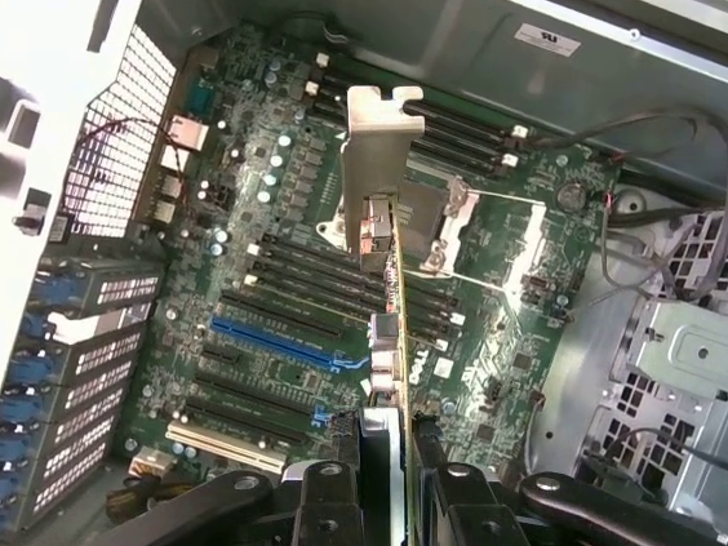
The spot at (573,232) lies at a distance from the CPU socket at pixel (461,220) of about 9 centimeters.
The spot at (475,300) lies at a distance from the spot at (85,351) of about 25 centimeters.
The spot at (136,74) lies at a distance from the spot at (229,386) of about 21 centimeters.
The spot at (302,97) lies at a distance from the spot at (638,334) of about 27 centimeters.
